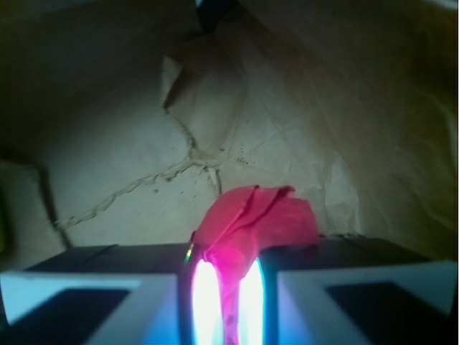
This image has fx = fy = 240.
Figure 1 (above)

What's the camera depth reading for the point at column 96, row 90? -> 161 millimeters
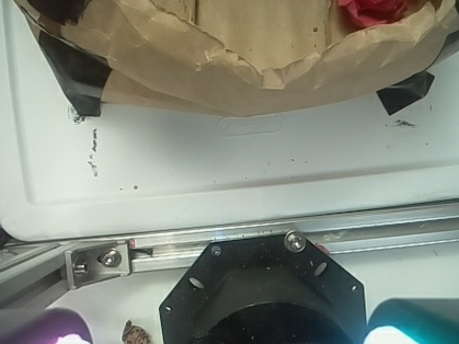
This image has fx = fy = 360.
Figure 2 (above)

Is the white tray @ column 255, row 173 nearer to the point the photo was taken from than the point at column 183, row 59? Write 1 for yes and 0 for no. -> 0
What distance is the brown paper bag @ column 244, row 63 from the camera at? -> 155 millimeters
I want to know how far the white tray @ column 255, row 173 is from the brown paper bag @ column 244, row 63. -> 134 millimeters
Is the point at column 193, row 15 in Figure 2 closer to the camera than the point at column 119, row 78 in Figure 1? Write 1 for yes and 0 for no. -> 0
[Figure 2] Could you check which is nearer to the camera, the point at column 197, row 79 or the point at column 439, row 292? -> the point at column 197, row 79
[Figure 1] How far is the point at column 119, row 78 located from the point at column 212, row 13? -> 76 millimeters
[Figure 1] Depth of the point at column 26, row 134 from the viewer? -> 156 millimeters
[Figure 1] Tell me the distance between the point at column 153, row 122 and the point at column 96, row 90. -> 48 millimeters
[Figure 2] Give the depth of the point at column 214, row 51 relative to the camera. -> 157 millimeters
